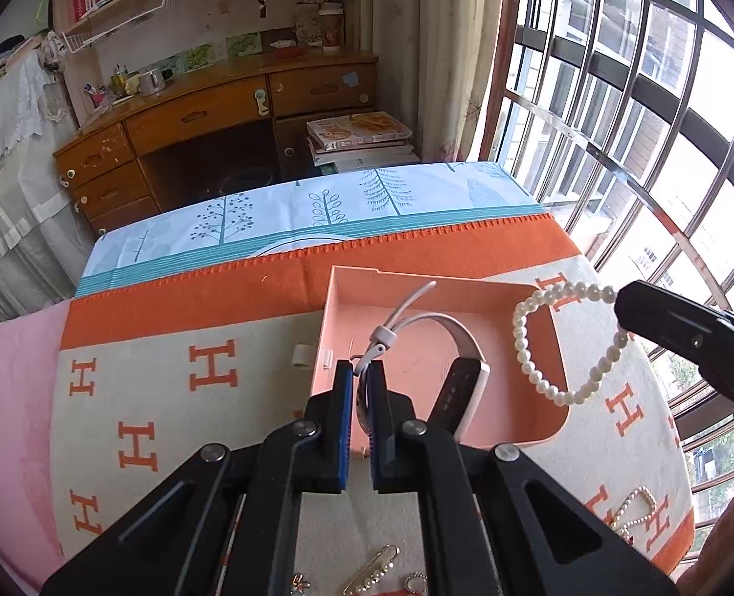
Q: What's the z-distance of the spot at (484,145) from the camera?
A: 79 centimetres
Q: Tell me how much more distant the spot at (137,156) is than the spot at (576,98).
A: 29 centimetres
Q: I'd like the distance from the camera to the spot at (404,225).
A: 33 centimetres
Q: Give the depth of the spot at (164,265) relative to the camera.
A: 29 centimetres
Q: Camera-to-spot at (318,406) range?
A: 9 centimetres
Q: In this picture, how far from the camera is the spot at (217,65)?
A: 85 centimetres
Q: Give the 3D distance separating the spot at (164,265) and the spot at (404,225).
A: 28 centimetres
